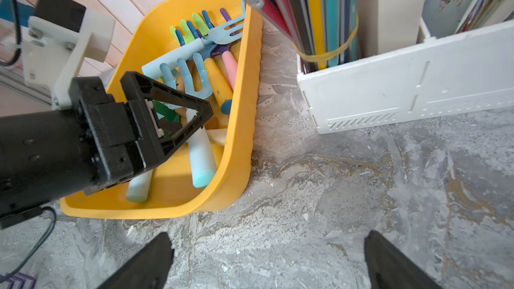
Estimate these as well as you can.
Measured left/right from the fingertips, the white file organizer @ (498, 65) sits 0.15 m to the right.
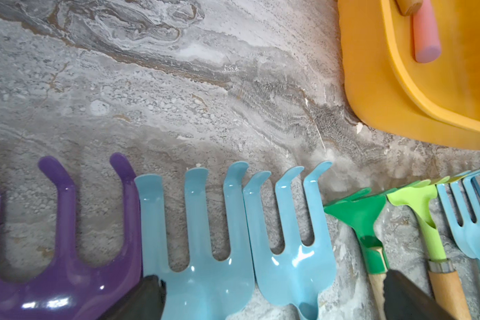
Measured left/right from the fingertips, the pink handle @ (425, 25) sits 0.18 m to the right.
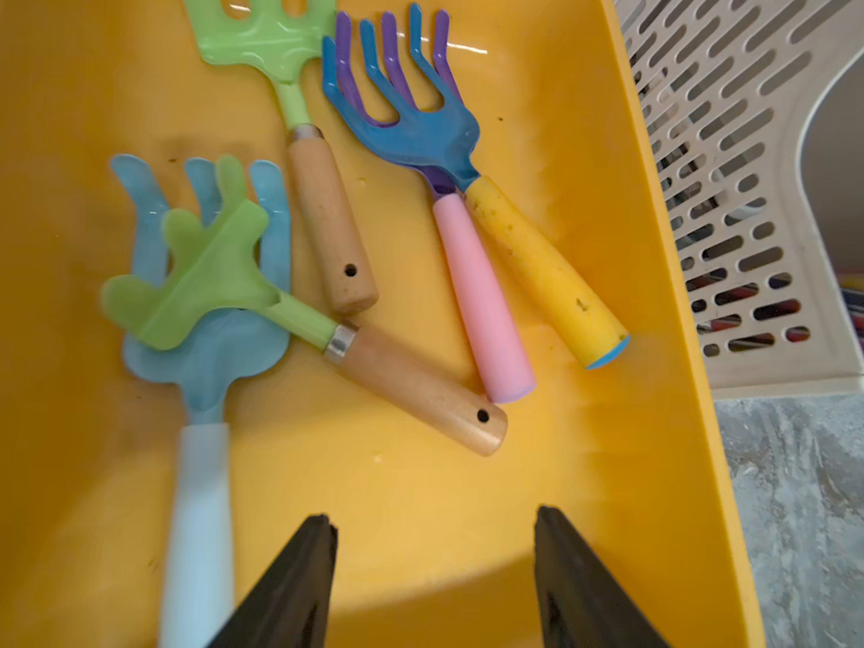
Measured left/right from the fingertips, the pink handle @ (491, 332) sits 0.03 m to the right.
